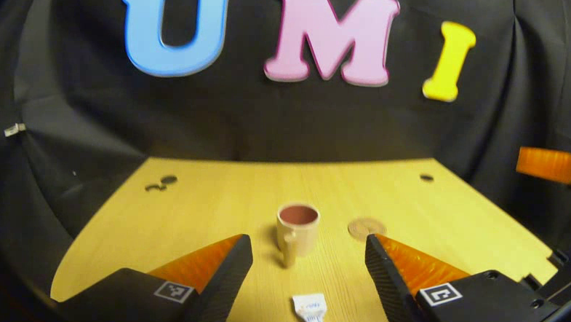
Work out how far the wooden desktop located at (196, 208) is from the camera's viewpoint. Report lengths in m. It's 0.59 m away.
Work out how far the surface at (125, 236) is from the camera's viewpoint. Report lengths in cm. About 45 cm.
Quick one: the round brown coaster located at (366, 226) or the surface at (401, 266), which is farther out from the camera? I'd go with the round brown coaster located at (366, 226).
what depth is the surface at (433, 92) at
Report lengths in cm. Roughly 65 cm.
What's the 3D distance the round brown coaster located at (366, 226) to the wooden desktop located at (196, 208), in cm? Looks like 45 cm.
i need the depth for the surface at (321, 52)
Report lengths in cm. About 57 cm from the camera.
